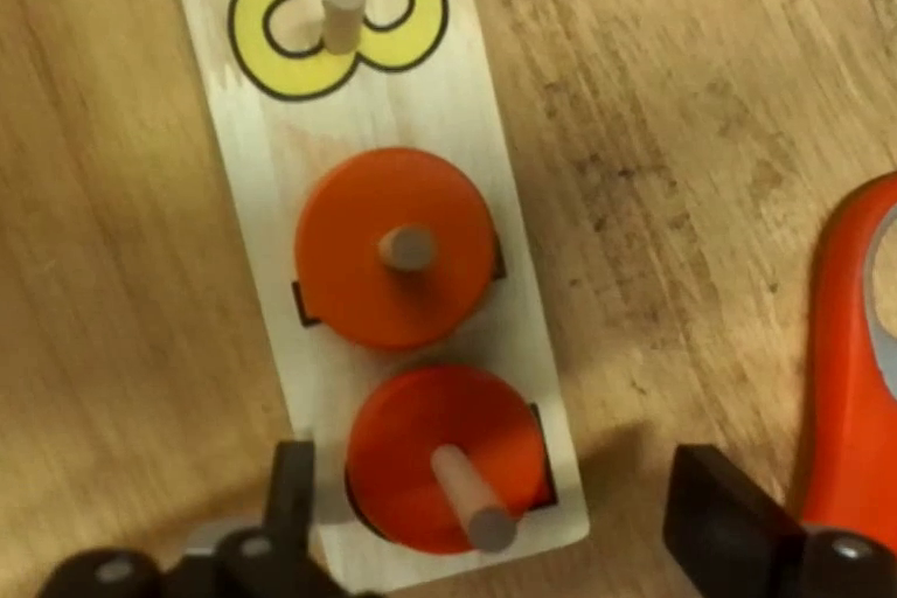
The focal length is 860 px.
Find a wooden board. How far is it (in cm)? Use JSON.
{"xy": [313, 105], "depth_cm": 16.6}
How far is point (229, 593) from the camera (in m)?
0.114
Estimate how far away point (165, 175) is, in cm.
17.0
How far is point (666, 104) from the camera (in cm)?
17.2
